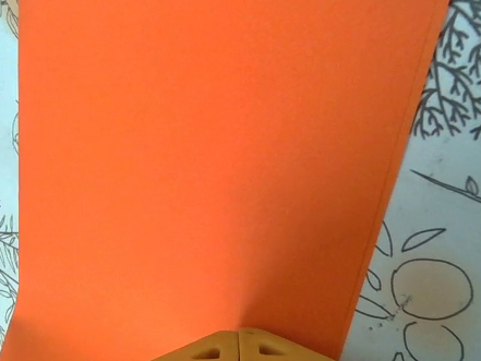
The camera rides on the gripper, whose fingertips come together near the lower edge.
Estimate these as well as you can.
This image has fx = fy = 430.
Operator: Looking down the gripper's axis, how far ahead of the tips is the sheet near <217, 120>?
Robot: ~0.014 m
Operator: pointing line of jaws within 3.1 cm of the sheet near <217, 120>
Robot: nope
